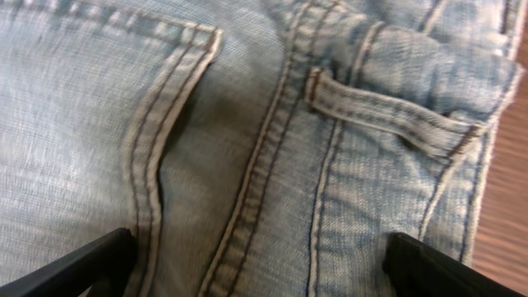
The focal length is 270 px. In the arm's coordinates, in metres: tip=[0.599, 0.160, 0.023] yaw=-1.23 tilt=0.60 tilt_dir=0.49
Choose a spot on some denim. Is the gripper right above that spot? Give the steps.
Denim: pixel (265, 130)
Where the gripper would land: (264, 239)
Error right in the image ≈ -0.001 m
Error up in the image ≈ 0.043 m
Image right, in the arm's axes = (cos(yaw), sin(yaw)) = (cos(-1.23), sin(-1.23)) = (0.334, -0.942)
Image up, in the arm's axes = (-sin(yaw), cos(yaw)) = (0.942, 0.334)
Move = error right · image right + error up · image up = -0.001 · (0.334, -0.942) + 0.043 · (0.942, 0.334) = (0.040, 0.015) m
New position = tip + move = (0.599, 0.160) + (0.040, 0.015) = (0.639, 0.175) m
Distance to move = √(0.040² + 0.015²) = 0.043 m
Lined up (within 0.02 m)? 0.043 ≥ 0.02, so no
